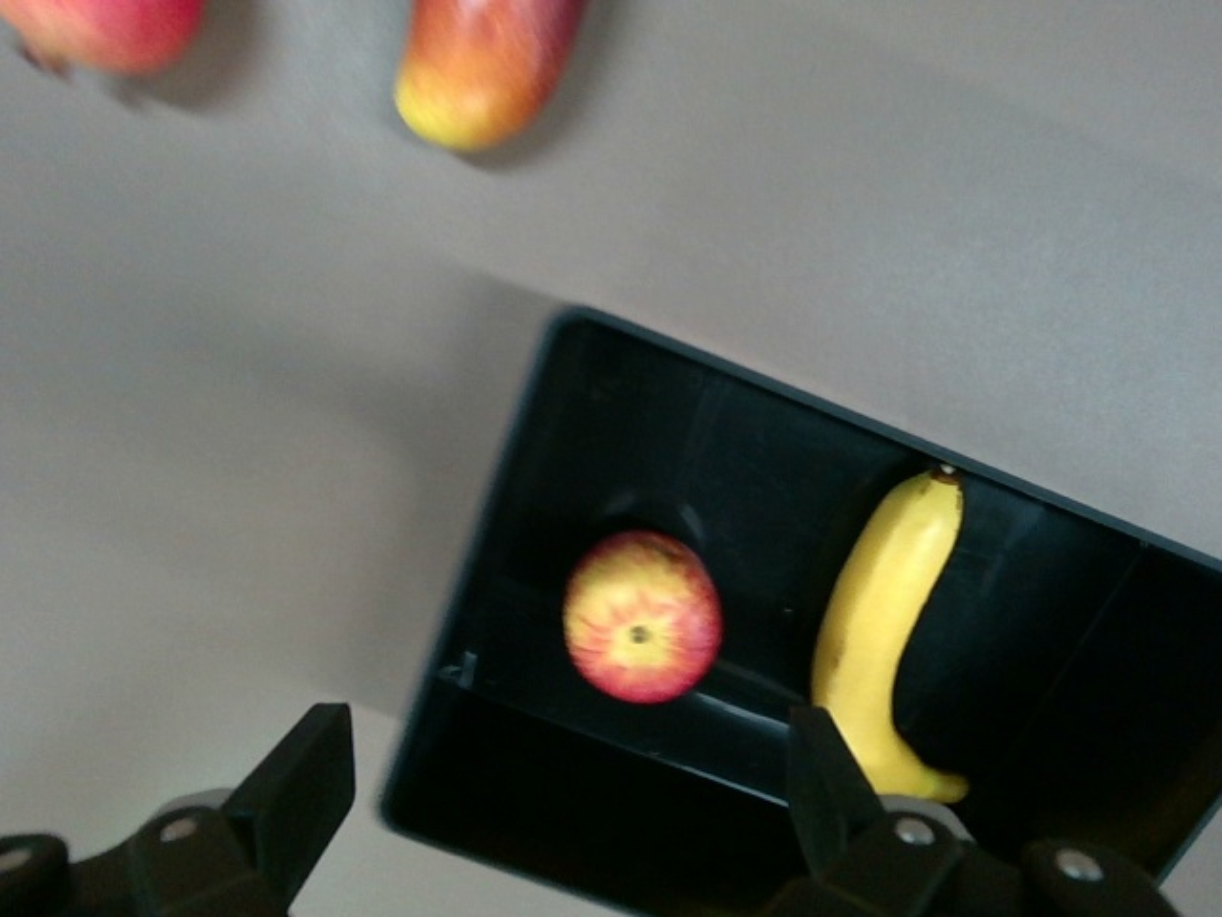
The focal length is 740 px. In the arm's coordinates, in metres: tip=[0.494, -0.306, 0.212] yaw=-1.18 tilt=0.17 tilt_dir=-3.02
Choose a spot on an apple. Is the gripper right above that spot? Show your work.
Apple: pixel (642, 606)
Spot straight below the gripper: (615, 483)
Error right in the picture ~ 0.014 m
Error up in the picture ~ -0.037 m
Picture right, in the arm's axes = (cos(yaw), sin(yaw)) = (cos(-1.18), sin(-1.18)) = (0.381, -0.925)
Picture up, in the arm's axes = (-sin(yaw), cos(yaw)) = (0.925, 0.381)
Move = error right * picture right + error up * picture up = 0.014 * (0.381, -0.925) + (-0.037) * (0.925, 0.381) = (-0.029, -0.027) m
Target = tip + move = (0.494, -0.306) + (-0.029, -0.027) = (0.465, -0.333) m
Length of the move = sqrt((-0.029)**2 + (-0.027)**2) = 0.040 m
Lined up (within 0.02 m)? 0.040 >= 0.02, so no
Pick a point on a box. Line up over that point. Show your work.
Box: pixel (1058, 682)
Spot straight below the gripper: (615, 483)
Error right in the picture ~ 0.234 m
Error up in the picture ~ -0.113 m
Picture right, in the arm's axes = (cos(yaw), sin(yaw)) = (cos(-1.18), sin(-1.18)) = (0.381, -0.925)
Picture up, in the arm's axes = (-sin(yaw), cos(yaw)) = (0.925, 0.381)
Move = error right * picture right + error up * picture up = 0.234 * (0.381, -0.925) + (-0.113) * (0.925, 0.381) = (-0.015, -0.260) m
Target = tip + move = (0.494, -0.306) + (-0.015, -0.260) = (0.479, -0.566) m
Length of the move = sqrt((-0.015)**2 + (-0.260)**2) = 0.260 m
Lined up before the move (within 0.02 m)? 0.260 >= 0.02, so no
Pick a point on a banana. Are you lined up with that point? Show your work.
Banana: pixel (905, 543)
Spot straight below the gripper: (615, 483)
Error right in the picture ~ 0.134 m
Error up in the picture ~ -0.018 m
Picture right, in the arm's axes = (cos(yaw), sin(yaw)) = (cos(-1.18), sin(-1.18)) = (0.381, -0.925)
Picture up, in the arm's axes = (-sin(yaw), cos(yaw)) = (0.925, 0.381)
Move = error right * picture right + error up * picture up = 0.134 * (0.381, -0.925) + (-0.018) * (0.925, 0.381) = (0.034, -0.131) m
Target = tip + move = (0.494, -0.306) + (0.034, -0.131) = (0.528, -0.437) m
Length of the move = sqrt(0.034**2 + (-0.131)**2) = 0.135 m
Lined up (within 0.02 m)? 0.135 >= 0.02, so no
